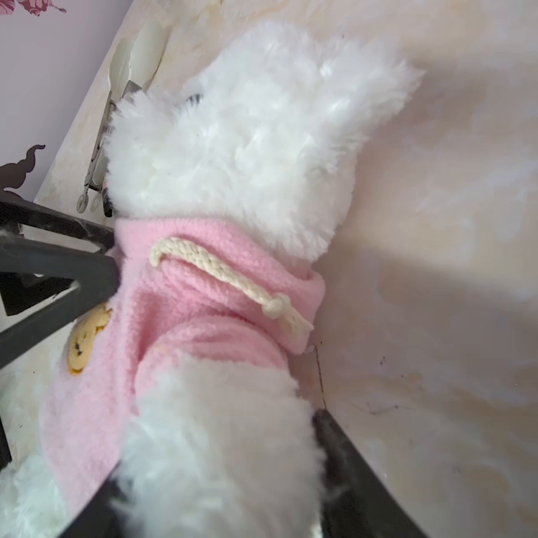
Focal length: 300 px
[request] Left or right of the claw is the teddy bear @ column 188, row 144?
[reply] left
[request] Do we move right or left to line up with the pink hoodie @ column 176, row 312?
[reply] left
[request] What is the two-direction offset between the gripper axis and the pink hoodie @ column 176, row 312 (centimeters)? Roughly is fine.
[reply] left 2 / up 2
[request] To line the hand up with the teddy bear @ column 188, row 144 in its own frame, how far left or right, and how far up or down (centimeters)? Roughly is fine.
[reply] left 2 / up 7
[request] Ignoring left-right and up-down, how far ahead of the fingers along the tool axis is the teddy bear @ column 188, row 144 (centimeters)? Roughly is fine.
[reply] 6
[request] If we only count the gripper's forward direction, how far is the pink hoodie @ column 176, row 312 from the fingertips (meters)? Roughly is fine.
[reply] 0.03
